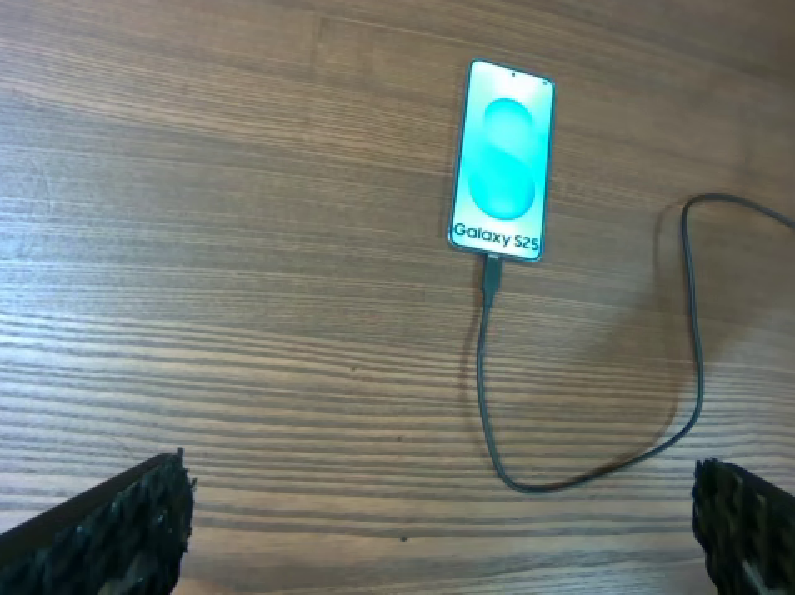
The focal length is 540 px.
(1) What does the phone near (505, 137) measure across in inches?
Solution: 2.6 inches
